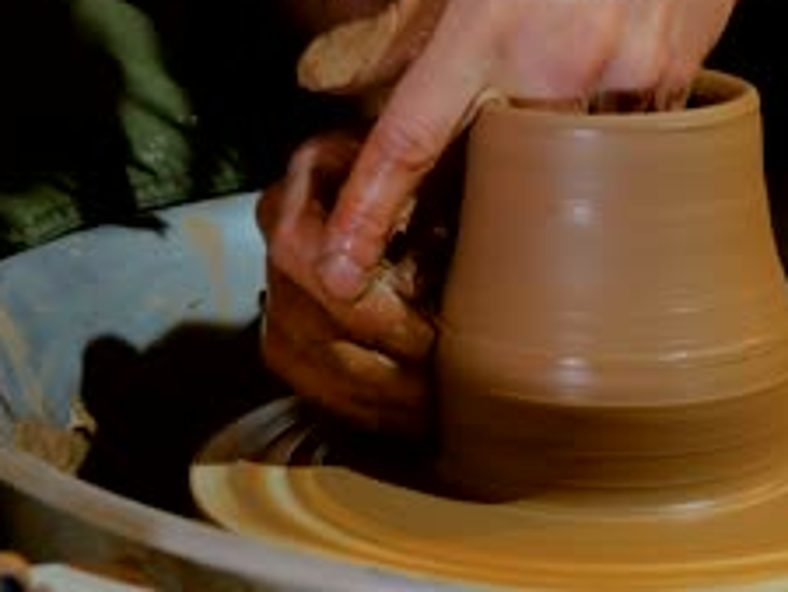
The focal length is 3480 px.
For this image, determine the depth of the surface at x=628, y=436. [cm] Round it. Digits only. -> 112
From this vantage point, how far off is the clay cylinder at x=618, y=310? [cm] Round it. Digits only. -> 111
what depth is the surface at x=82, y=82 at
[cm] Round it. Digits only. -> 140
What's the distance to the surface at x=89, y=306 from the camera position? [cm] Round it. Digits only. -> 129
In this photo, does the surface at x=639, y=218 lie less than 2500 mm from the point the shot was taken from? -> yes
